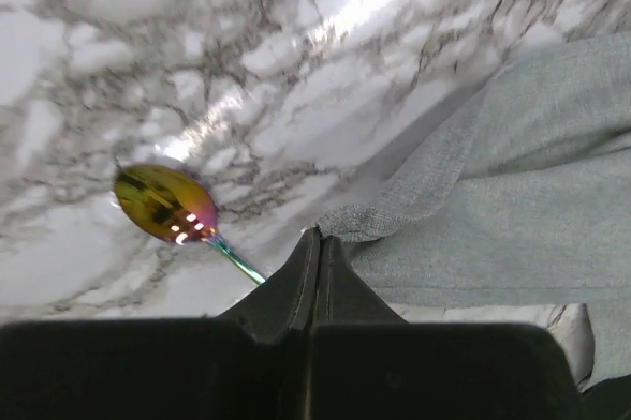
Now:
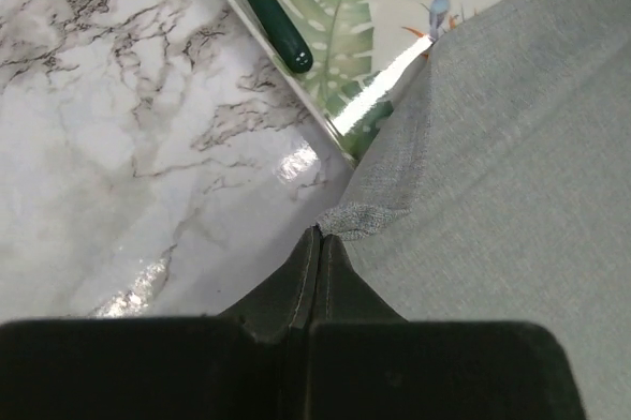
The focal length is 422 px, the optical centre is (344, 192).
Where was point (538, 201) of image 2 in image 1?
out of view
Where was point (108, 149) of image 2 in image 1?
out of view
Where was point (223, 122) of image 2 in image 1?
out of view
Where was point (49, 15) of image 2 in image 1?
out of view
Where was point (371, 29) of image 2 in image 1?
out of view
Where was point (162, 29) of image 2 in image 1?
out of view
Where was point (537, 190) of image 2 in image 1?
out of view
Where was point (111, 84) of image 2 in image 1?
out of view
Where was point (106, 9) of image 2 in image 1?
out of view
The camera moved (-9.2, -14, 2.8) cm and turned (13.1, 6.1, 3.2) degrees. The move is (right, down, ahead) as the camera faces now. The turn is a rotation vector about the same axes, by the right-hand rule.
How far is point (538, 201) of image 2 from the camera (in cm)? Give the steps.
Match in image 1: out of view, so can't triangulate
Estimated depth ≈ 26.7 cm
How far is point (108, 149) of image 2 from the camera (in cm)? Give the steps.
Match in image 1: out of view, so can't triangulate
Estimated depth ≈ 20.7 cm
